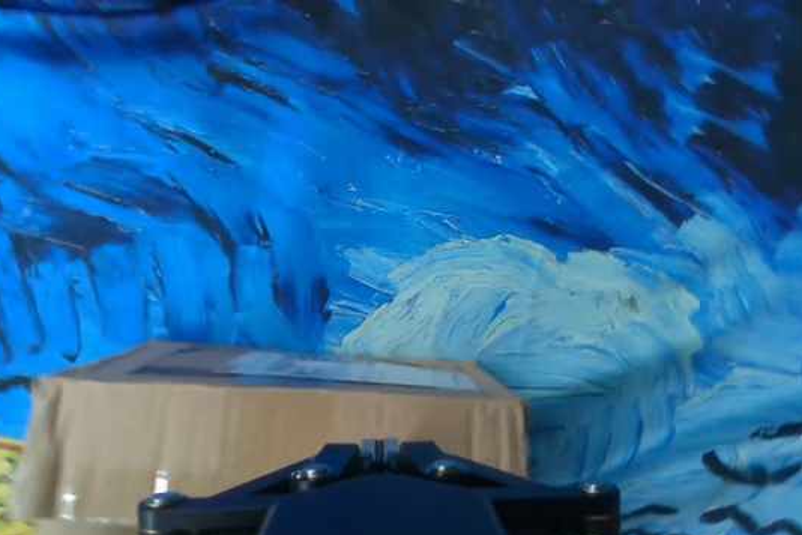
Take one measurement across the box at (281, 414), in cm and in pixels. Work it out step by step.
Actual size ≈ 20.8 cm
Edge pixels: (25, 448), (502, 386)
Apparent size = sqrt((502 - 25)^2 + (448 - 386)^2) = 481 px
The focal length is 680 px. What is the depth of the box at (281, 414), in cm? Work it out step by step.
Distance = focal length * actual size / apparent size = 680 * 20.8 / 481 = 29.4 cm
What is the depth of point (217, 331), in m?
0.43
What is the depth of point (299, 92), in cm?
43.3
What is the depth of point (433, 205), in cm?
43.3
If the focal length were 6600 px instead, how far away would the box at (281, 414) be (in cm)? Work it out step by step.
Distance = focal length * actual size / apparent size = 6600 * 20.8 / 481 = 285.4 cm
